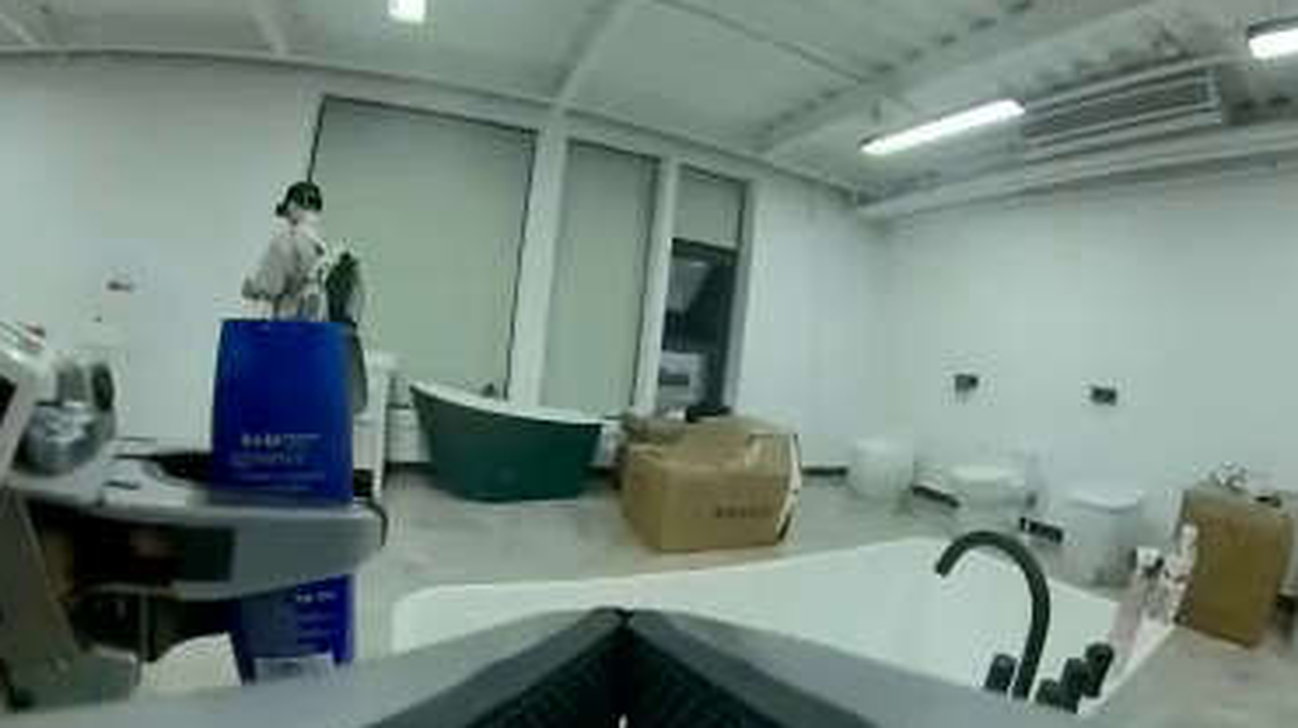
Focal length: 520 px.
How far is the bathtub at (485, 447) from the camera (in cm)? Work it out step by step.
True span ≈ 106.0 cm
Edge pixels: (426, 436), (591, 468)
Span in pixels = √((591 − 426)² + (468 − 436)²) = 168 px
Depth = focal length × true span / span in pixels = 520 × 106.0 / 168 = 328.1 cm
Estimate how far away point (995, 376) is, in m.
3.595
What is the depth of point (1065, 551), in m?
2.454
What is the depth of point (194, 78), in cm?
275.2
